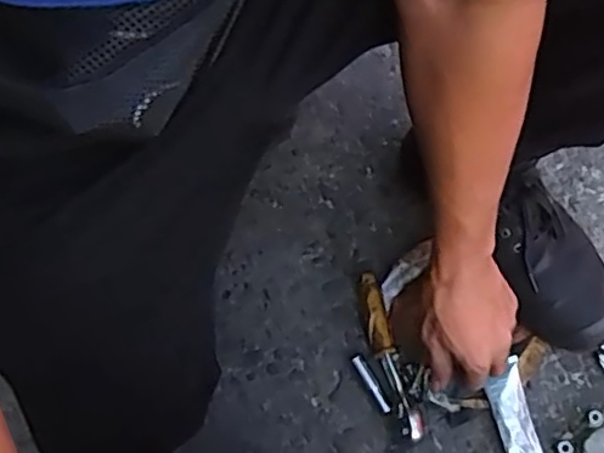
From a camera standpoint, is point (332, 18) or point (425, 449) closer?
point (332, 18)

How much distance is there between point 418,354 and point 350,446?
11.5 centimetres

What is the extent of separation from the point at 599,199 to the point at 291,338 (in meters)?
0.367

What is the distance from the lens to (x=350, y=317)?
738mm

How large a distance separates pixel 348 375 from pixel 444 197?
29.8 centimetres

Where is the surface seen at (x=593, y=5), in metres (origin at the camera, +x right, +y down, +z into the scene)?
(0.167, -0.127, 0.384)

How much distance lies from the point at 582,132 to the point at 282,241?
0.350m

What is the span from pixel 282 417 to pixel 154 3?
455 millimetres

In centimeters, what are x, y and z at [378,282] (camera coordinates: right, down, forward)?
(8.2, 5.9, 73.9)

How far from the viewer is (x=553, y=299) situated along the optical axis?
0.654 metres

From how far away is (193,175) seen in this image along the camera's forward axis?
0.551m

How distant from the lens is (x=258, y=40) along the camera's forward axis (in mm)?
470

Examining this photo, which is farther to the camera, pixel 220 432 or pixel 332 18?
pixel 220 432

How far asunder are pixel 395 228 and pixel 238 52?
0.346m

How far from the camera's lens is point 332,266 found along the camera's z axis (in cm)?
75.7

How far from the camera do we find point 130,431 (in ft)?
2.103

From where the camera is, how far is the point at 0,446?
354 mm

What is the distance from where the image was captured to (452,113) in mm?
416

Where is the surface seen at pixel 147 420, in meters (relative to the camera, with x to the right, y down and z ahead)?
(-0.133, 0.171, 0.640)

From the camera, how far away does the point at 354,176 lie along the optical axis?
785 millimetres
